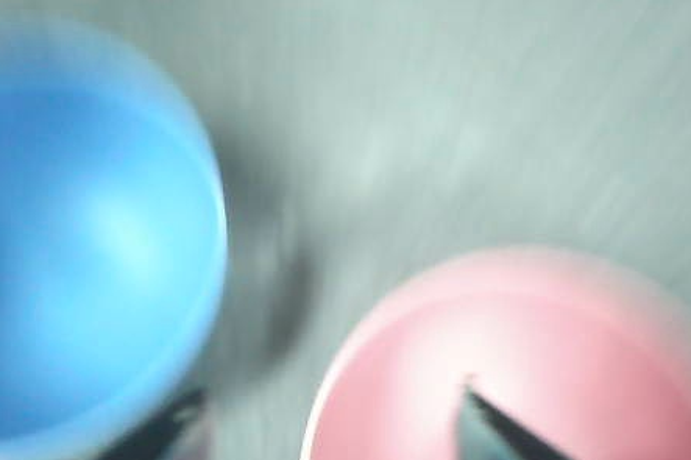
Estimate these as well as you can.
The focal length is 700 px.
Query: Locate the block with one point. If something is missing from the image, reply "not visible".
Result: not visible
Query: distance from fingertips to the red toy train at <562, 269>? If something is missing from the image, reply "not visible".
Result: not visible
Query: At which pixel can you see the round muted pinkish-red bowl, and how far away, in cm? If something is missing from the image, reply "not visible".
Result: <588, 381>, 29.0 centimeters
